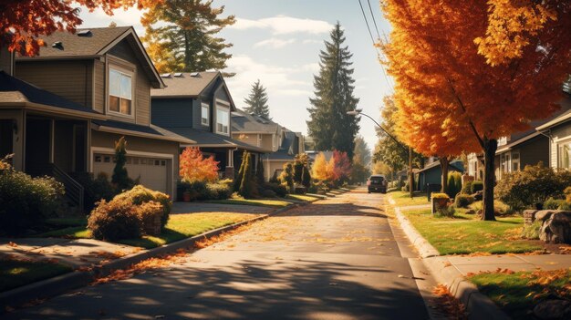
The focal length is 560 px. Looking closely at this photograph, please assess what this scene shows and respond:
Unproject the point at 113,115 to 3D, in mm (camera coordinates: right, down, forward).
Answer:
(-7793, -2026, 25547)

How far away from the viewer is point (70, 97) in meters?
24.0

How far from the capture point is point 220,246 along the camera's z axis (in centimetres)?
1347

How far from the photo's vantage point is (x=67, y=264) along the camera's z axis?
9242mm

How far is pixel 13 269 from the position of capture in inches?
331

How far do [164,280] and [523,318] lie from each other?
5.34 m

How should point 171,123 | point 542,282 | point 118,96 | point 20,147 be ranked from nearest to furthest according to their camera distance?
1. point 542,282
2. point 20,147
3. point 118,96
4. point 171,123

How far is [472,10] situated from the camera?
1614 cm

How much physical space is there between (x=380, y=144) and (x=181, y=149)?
27822 millimetres

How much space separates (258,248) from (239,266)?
275 centimetres

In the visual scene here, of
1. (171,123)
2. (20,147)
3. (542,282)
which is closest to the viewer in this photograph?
(542,282)

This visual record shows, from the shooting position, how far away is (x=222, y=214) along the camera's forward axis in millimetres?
21281

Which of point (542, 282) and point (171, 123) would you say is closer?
point (542, 282)

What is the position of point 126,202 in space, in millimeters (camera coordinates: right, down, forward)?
(-3638, 980, 12883)

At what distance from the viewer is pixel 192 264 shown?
1058cm

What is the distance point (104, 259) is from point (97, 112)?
12496 mm

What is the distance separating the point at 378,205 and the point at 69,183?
20094mm

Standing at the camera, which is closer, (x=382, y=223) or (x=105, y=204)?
(x=105, y=204)

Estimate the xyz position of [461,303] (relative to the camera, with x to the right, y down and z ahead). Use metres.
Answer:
(2.35, 1.91, 7.50)

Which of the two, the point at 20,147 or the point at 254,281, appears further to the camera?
the point at 20,147

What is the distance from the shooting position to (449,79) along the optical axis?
1702 centimetres

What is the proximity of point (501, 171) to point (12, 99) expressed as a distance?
32316 mm

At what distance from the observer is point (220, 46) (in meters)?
64.1
